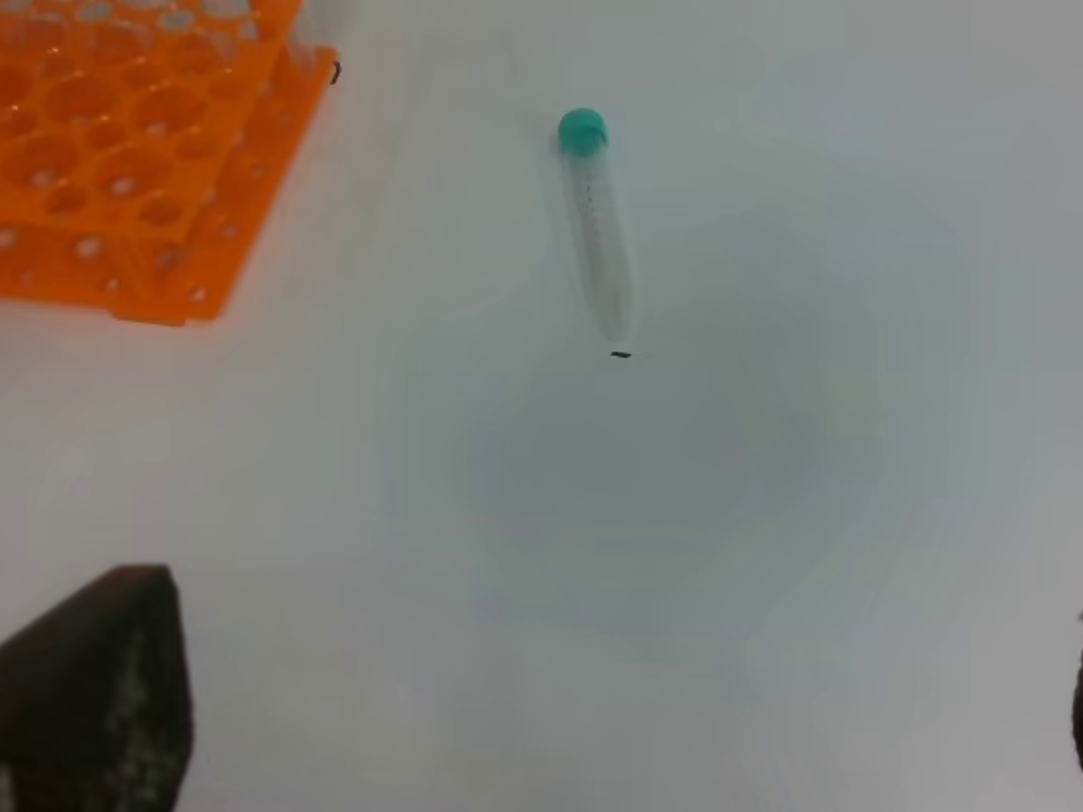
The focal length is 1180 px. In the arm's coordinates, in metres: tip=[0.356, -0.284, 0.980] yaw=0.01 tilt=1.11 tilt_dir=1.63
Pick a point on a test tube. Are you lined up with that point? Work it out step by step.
Test tube: at (598, 242)
Going straight down, the gripper lands: below the image
Gap right in the image ~ -0.023 m
Gap up in the image ~ 0.312 m
Image right, in the arm's axes = (cos(yaw), sin(yaw)) = (cos(0.01), sin(0.01)) = (1.000, 0.010)
Image up, in the arm's axes = (-sin(yaw), cos(yaw)) = (-0.010, 1.000)
Move = gap right * image right + gap up * image up = -0.023 * (1.000, 0.010) + 0.312 * (-0.010, 1.000) = (-0.026, 0.312) m
New position = tip + move = (0.356, -0.284) + (-0.026, 0.312) = (0.330, 0.028) m
Distance to move = sqrt((-0.026)**2 + 0.312**2) = 0.313 m
Lined up (within 0.02 m)? 0.313 >= 0.02, so no
